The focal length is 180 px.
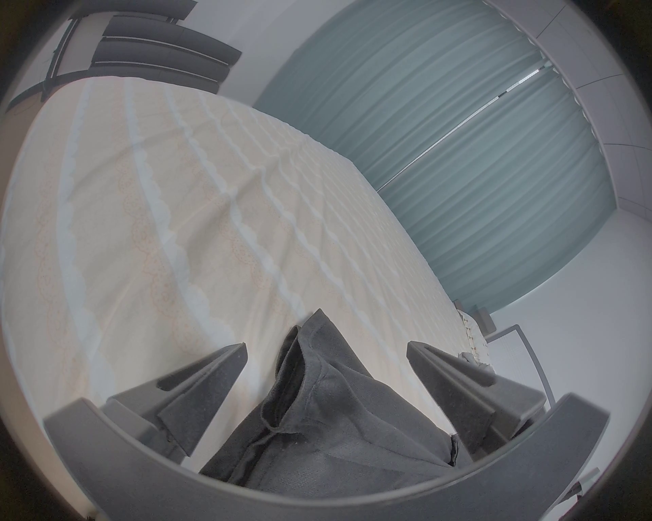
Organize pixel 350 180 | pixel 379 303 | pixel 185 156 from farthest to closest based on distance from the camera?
pixel 350 180, pixel 379 303, pixel 185 156

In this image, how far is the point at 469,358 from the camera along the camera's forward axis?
0.513 meters

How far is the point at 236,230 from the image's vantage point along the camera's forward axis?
0.158 m

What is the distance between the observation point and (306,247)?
226 mm

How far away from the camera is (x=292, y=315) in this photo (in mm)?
156

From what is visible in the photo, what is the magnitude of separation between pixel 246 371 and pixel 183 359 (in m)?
0.042

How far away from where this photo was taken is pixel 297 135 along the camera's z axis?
21.72 inches

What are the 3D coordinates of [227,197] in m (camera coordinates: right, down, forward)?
(-0.103, -0.068, 0.167)

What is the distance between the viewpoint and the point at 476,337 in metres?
0.942

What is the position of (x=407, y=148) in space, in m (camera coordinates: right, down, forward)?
(0.655, -0.892, 1.176)

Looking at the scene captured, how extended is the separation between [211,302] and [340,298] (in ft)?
0.491

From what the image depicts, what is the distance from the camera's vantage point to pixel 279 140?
383mm

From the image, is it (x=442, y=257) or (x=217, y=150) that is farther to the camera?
(x=442, y=257)

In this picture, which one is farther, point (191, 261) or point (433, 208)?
point (433, 208)

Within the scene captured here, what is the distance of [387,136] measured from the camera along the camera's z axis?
1191mm

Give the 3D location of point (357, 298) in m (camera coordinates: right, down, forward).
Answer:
(0.047, 0.054, 0.248)

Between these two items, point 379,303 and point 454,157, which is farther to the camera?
point 454,157

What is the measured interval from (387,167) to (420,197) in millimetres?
367

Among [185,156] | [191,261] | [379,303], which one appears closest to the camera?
[191,261]

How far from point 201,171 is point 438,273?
1.782m

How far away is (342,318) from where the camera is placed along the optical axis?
20.1 centimetres

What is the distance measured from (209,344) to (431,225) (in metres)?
1.617

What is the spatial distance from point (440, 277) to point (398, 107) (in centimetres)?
152.3
